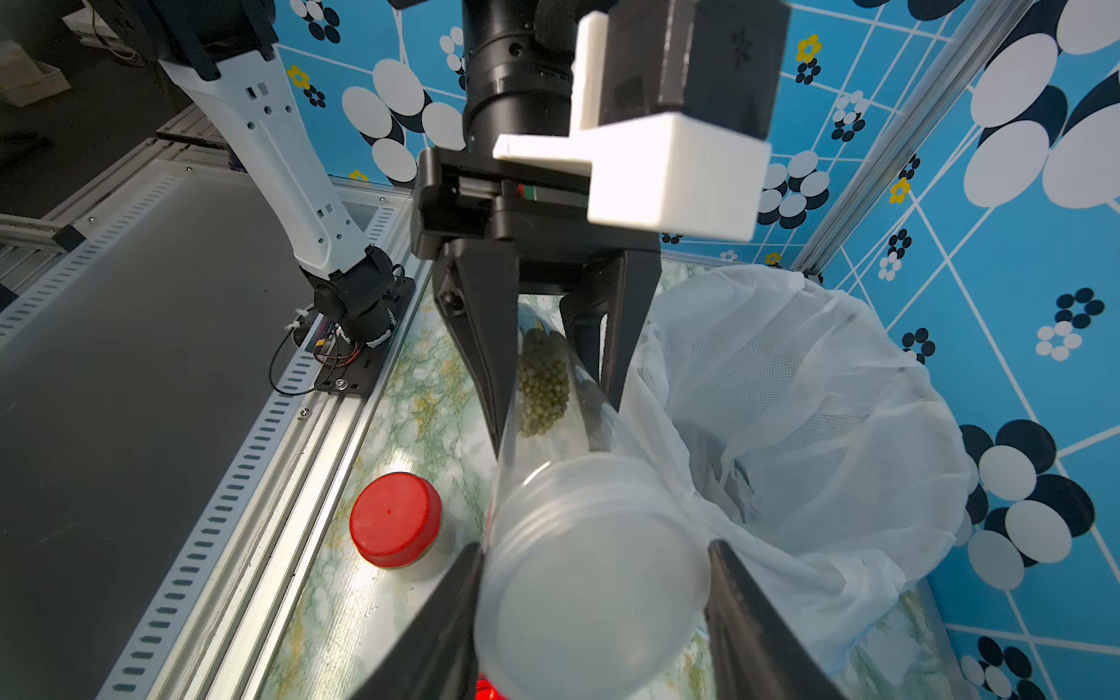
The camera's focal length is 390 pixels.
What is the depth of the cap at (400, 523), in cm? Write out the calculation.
Real span ~ 7.6 cm
Opposite edges: (363, 490), (428, 548)
Span in the image = sqrt((428 - 363)**2 + (548 - 490)**2) = 87 px
Depth = focal length * real span / span in the image = 390 * 7.6 / 87 = 34.1 cm
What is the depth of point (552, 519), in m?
0.076
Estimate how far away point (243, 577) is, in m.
0.398
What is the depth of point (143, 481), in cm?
43.9
